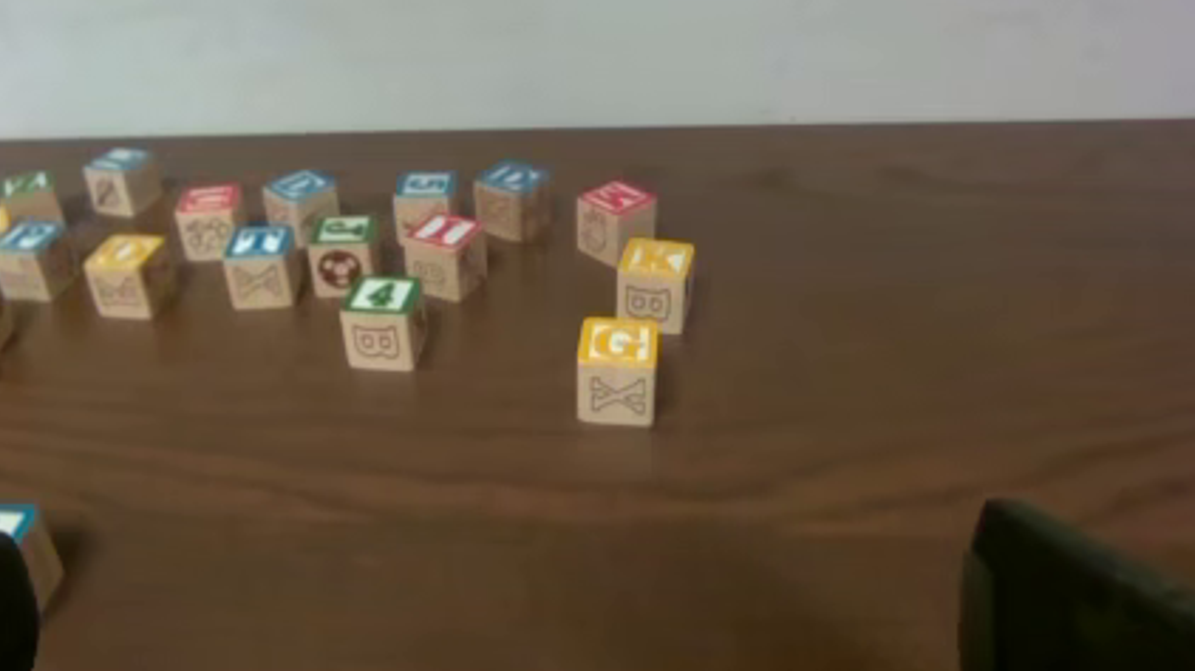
The span of the wooden block located at 615,358 from edge to edge is 1.2 inches.
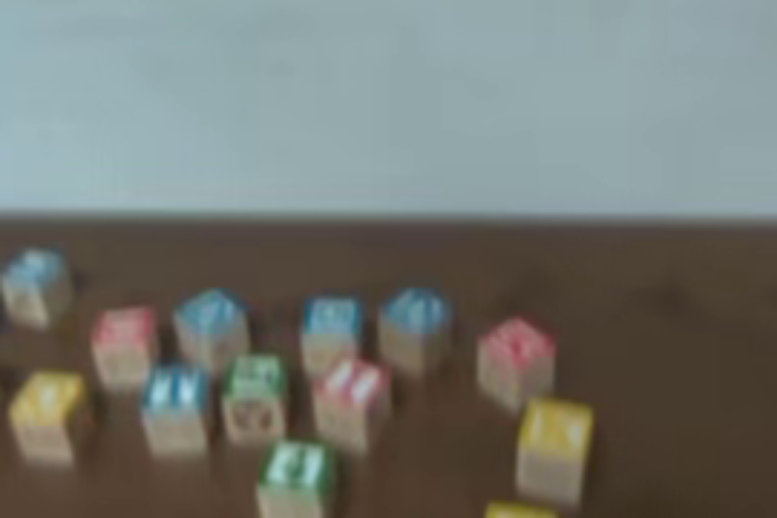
The span of the red-bordered cube located at 513,349 from edge to edge is 1.5 inches.
